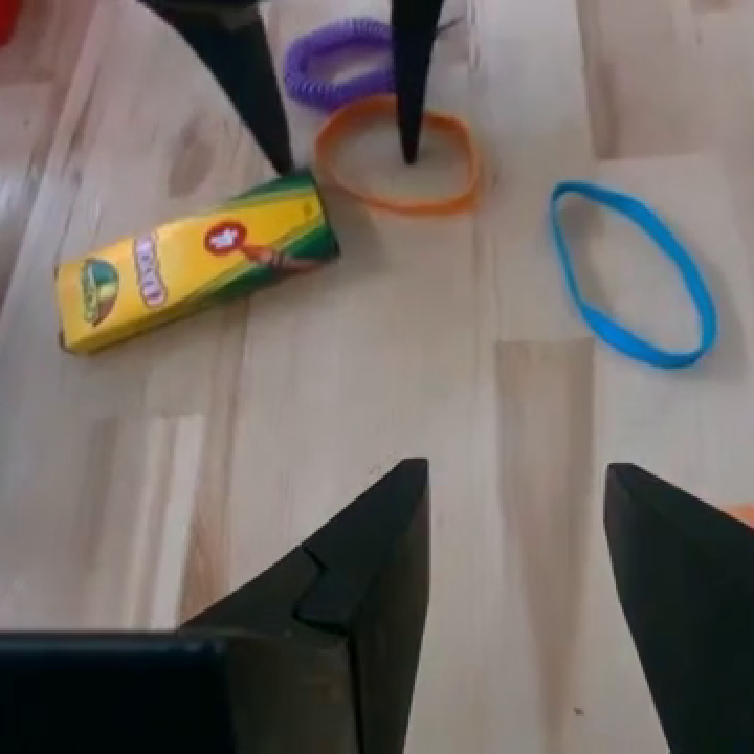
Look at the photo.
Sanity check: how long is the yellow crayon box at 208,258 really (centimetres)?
Approx. 9.6 centimetres.

